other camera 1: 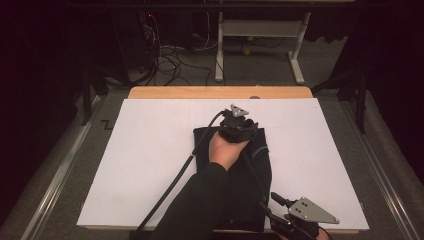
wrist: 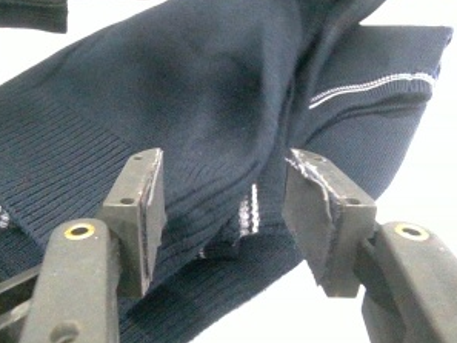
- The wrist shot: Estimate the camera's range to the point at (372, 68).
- Approximately 23.7cm.
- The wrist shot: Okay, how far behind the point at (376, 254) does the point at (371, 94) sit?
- Approximately 15.1cm.
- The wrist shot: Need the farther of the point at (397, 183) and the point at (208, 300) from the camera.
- The point at (397, 183).
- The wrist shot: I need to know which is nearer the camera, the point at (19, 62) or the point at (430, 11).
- The point at (19, 62).
